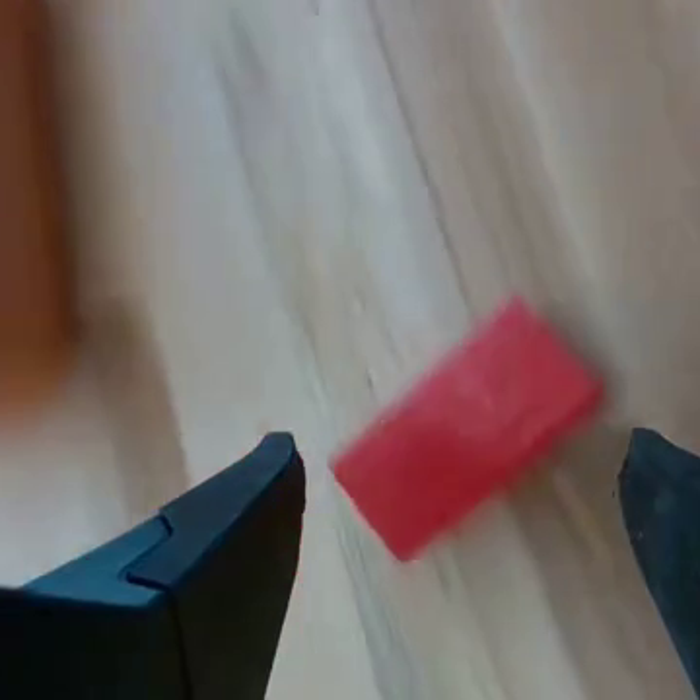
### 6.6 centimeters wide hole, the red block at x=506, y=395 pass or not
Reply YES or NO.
YES

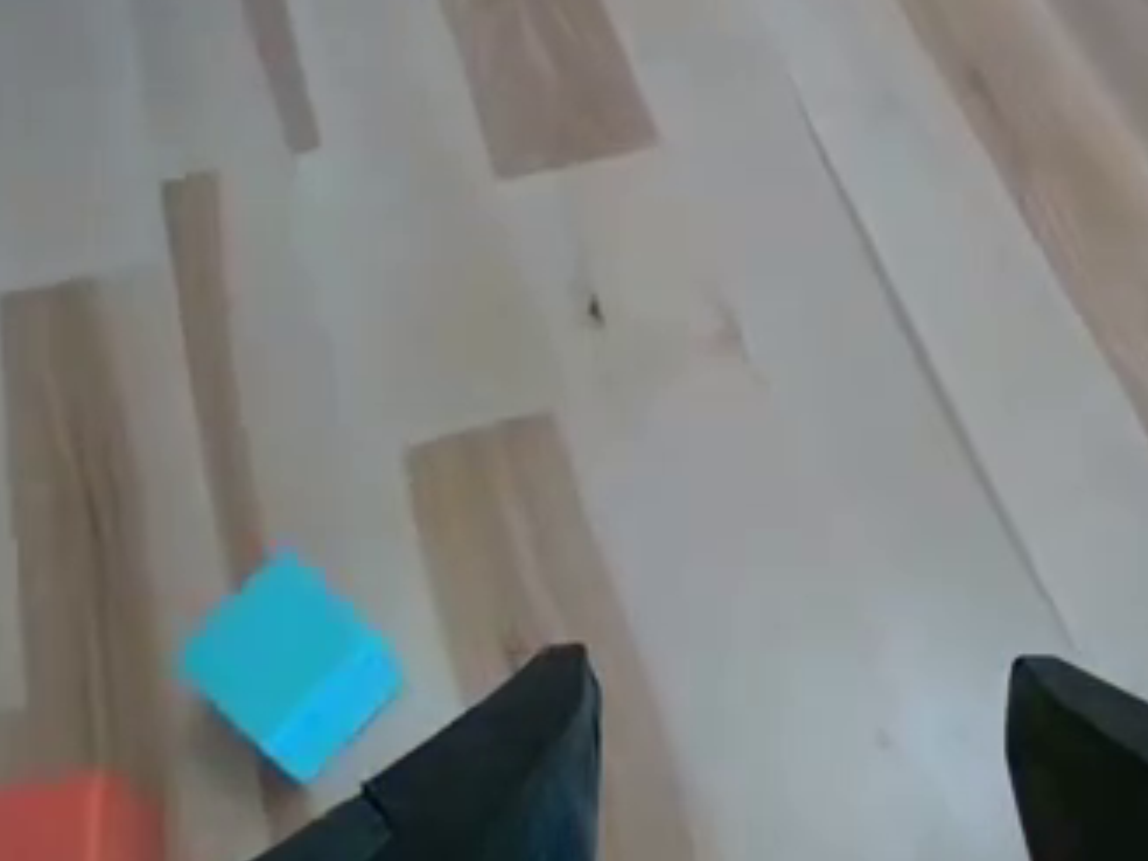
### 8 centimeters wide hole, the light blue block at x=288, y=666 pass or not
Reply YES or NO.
YES

